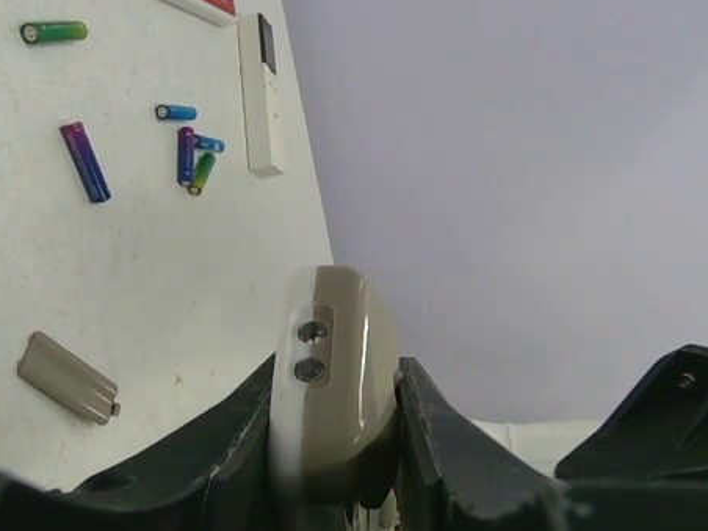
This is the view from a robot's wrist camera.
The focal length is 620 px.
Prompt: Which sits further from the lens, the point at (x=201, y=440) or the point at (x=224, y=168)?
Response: I'd go with the point at (x=224, y=168).

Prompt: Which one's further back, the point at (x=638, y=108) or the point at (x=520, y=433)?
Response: That's the point at (x=638, y=108).

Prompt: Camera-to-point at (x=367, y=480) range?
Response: 10.2 centimetres from the camera.

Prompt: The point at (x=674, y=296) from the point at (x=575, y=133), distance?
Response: 23.4 centimetres or so.

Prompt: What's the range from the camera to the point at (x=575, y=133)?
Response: Estimated at 72.9 centimetres.

